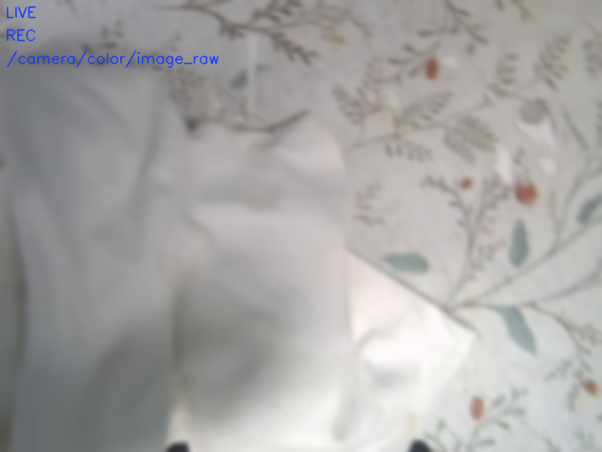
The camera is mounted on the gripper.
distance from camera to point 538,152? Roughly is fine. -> 21 centimetres.
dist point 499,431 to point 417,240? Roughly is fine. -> 10 centimetres.
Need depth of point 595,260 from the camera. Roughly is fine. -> 21 centimetres.
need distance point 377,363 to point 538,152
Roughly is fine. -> 14 centimetres.
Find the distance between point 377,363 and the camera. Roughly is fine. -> 19 centimetres.
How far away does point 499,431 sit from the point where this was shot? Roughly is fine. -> 20 centimetres.
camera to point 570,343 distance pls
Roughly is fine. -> 20 centimetres.
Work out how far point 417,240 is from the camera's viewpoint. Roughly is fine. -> 20 centimetres.
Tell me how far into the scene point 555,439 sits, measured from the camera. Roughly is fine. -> 20 centimetres.
